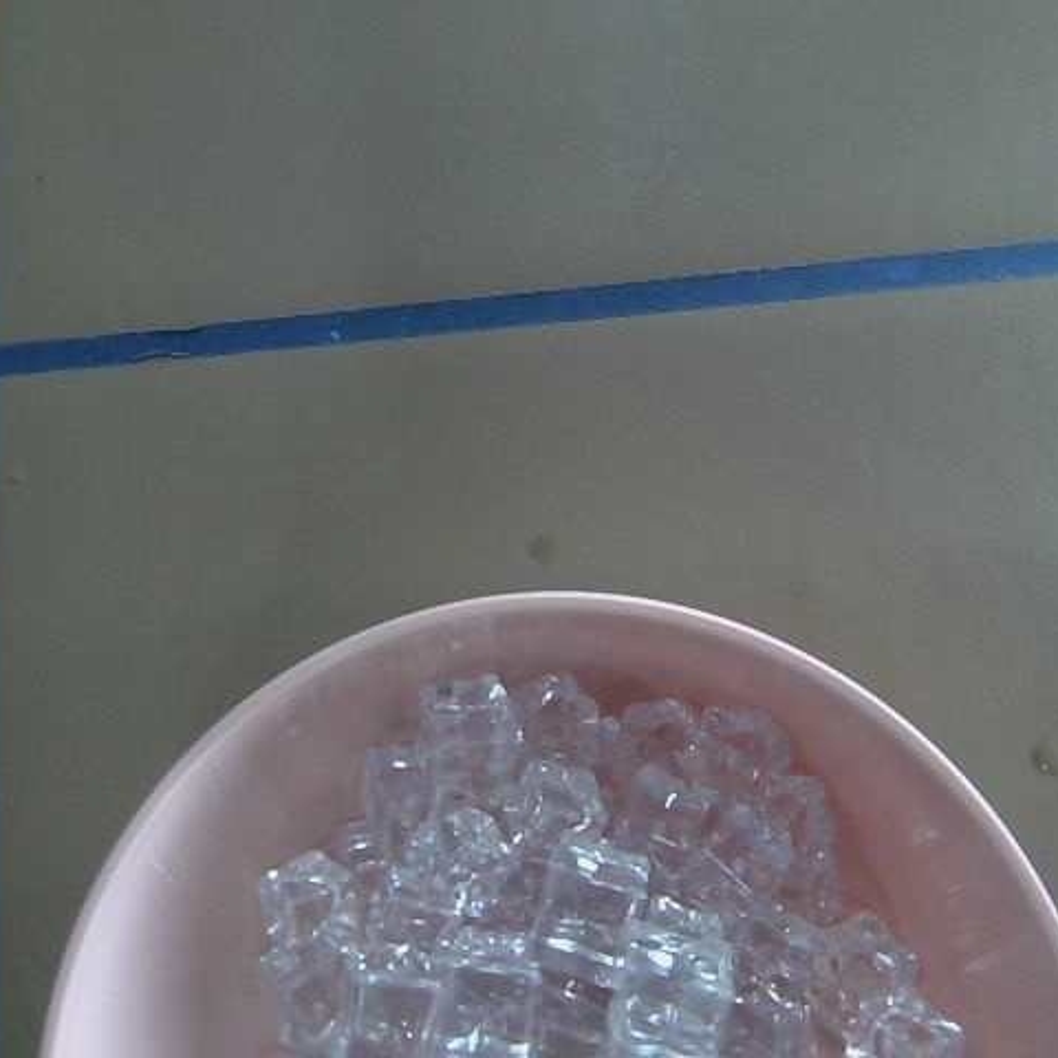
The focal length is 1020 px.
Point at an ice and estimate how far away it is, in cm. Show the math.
Location: (594, 887)
Edge pixels: (566, 973), (609, 843)
Size in pixels = √((609 - 566)² + (973 - 843)²) = 137 px
Actual size ≈ 3.2 cm
Distance from the camera = focal length × actual size / size in pixels = 1020 × 3.2 / 137 = 23.8 cm
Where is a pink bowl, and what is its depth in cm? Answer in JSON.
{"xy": [159, 975], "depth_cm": 22.4}
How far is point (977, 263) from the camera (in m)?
0.300
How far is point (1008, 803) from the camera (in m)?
0.284
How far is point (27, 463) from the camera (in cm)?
31.5
